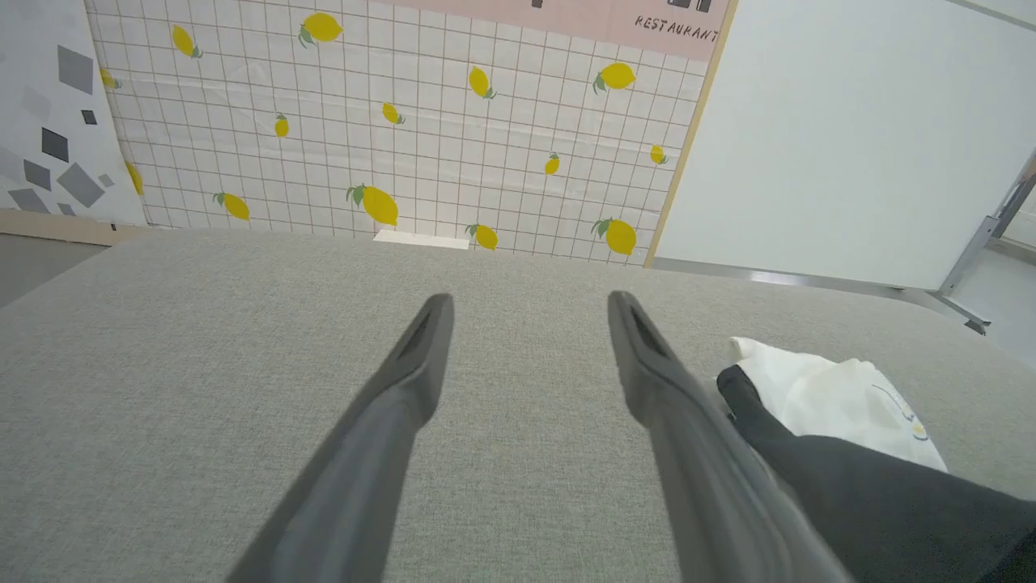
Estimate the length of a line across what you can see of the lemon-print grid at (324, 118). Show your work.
True size ≈ 126.8 cm
Endpoints: (112, 101), (681, 147)
Size in pixels = √((681 − 112)² + (147 − 101)²) = 571 px
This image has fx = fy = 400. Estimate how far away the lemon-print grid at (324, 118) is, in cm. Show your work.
Distance = focal length × true size ÷ size in pixels = 400 × 126.8 ÷ 571 = 88.8 cm
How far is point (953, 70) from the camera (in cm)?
94.6
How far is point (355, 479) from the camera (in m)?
0.061
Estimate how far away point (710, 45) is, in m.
0.797
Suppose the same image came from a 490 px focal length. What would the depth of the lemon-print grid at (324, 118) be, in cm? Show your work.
Distance = focal length × true size ÷ size in pixels = 490 × 126.8 ÷ 571 = 108.8 cm
